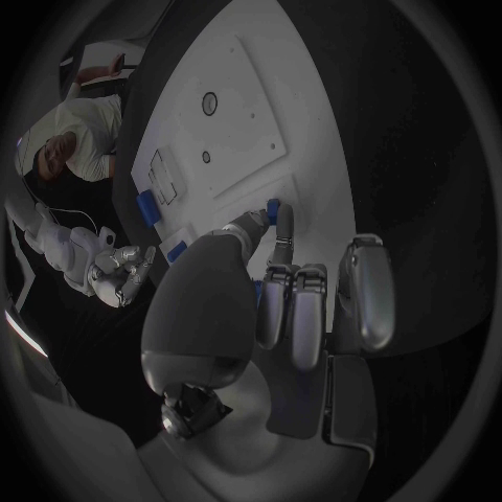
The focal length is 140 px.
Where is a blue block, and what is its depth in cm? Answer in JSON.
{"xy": [146, 204], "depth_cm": 23.6}
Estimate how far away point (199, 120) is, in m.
0.135
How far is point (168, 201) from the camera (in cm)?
20.3
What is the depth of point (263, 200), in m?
0.148
